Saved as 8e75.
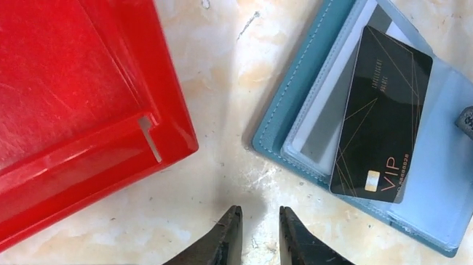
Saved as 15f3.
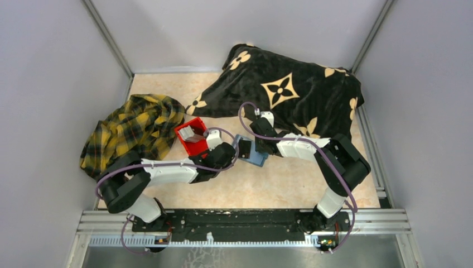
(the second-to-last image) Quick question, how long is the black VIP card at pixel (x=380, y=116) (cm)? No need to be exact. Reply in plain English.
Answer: The estimated length of the black VIP card at pixel (x=380, y=116) is 9cm.
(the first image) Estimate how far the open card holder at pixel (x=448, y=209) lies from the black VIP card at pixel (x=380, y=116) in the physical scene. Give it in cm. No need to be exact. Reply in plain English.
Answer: The 3D distance between the black VIP card at pixel (x=380, y=116) and the open card holder at pixel (x=448, y=209) comes to 8cm.
